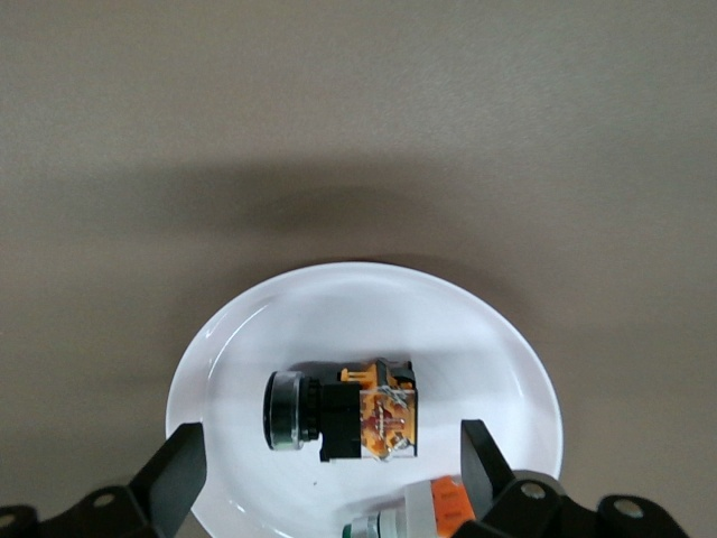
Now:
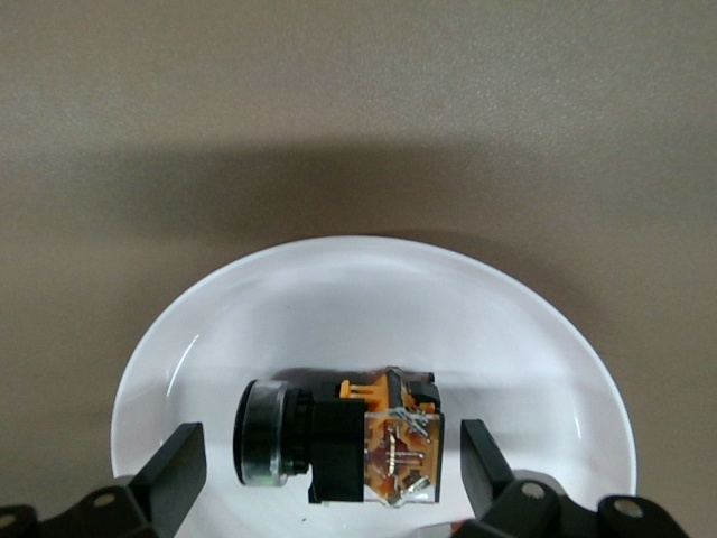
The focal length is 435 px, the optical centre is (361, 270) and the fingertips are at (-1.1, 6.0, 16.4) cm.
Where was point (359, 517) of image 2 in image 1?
[358, 475]
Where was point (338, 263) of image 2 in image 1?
[338, 281]
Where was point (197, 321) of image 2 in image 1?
[230, 327]
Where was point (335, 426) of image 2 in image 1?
[337, 402]
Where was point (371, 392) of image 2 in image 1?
[364, 376]
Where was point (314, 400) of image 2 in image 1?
[321, 384]
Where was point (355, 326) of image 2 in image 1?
[351, 327]
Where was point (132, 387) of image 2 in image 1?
[182, 379]
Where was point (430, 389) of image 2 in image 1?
[408, 372]
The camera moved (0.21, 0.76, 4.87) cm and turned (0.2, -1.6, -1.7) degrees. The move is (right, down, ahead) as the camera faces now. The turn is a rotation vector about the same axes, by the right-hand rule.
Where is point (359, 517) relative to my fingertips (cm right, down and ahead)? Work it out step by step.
In image 1: (358, 475)
Lens distortion: small
With the camera's turn undone = (358, 475) rotated by (-0.2, 1.6, 1.7) degrees = (364, 477)
Disparity in y = 477 - 517 = -40 px
Pixels from centre = 477 - 270 = 207 px
Depth = (focal length * move down - pixels from centre * move ahead) / disparity = (435 * 0.76 - 207 * 4.87) / (-40) = (330.6 - 1008.09) / (-40) = -677.49 / (-40) = 16.9 cm
Right of the camera = (x - centre x) * depth / focal length = (359 - 361) * 16.9 / 435 = -0.1 cm
Down from the camera = (y - centre y) * depth / focal length = (517 - 270) * 16.9 / 435 = 9.6 cm
Offset = (right, down, depth) - fingertips = (-0.1, 9.6, 16.9) - (-1.1, 6.0, 16.4) = (1.0, 3.6, 0.5) cm
Between the fingers? no
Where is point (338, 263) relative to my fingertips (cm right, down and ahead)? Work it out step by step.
In image 1: (338, 281)
Lens distortion: small
With the camera's turn undone = (338, 281) rotated by (-0.2, 1.6, 1.7) degrees = (350, 282)
Disparity in y = 282 - 263 = 19 px
Pixels from centre = 282 - 270 = 12 px
Depth = (focal length * move down - pixels from centre * move ahead) / disparity = (435 * 0.76 - 12 * 4.87) / 19 = (330.6 - 58.44) / 19 = 272.16 / 19 = 14.3 cm
Right of the camera = (x - centre x) * depth / focal length = (338 - 361) * 14.3 / 435 = -0.8 cm
Down from the camera = (y - centre y) * depth / focal length = (263 - 270) * 14.3 / 435 = -0.2 cm
Offset = (right, down, depth) - fingertips = (-0.8, -0.2, 14.3) - (-1.1, 6.0, 16.4) = (0.3, -6.2, -2.1) cm
Between the fingers? no
